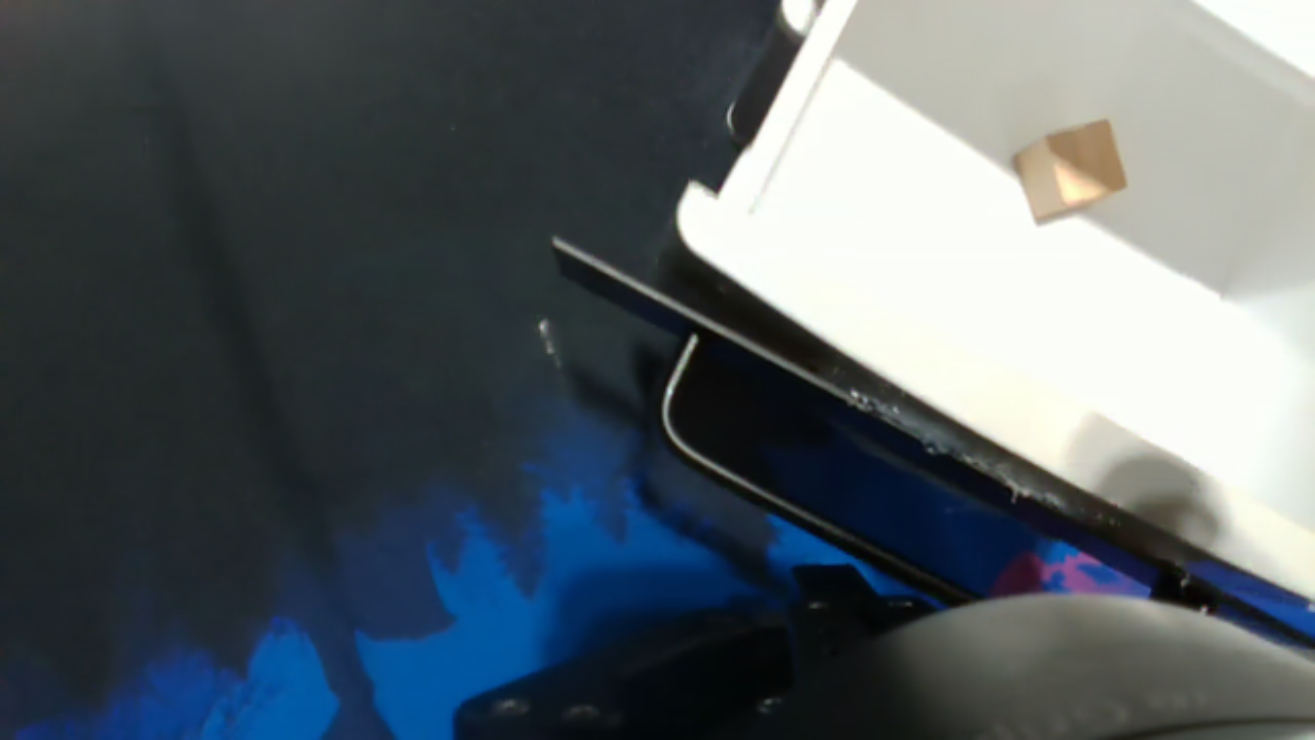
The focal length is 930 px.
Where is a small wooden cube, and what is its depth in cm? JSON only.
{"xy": [1071, 167], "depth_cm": 26.0}
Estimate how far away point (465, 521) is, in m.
0.35
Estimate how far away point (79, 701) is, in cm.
33.1
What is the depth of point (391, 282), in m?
0.35
